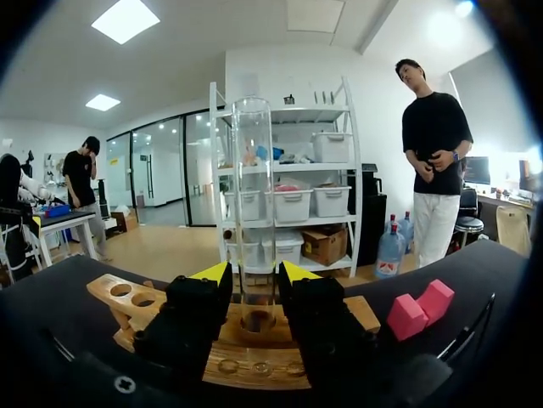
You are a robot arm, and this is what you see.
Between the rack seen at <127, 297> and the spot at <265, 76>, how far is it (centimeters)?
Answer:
about 215.0 cm
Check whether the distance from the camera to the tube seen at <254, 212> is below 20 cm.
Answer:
yes
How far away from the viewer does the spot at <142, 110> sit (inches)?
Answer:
about 122.5 in
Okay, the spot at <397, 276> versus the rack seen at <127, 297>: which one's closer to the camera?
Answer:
the rack seen at <127, 297>
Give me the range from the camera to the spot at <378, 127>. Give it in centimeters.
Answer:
about 156.2 cm
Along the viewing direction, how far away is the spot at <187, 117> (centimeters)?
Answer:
about 320.9 cm
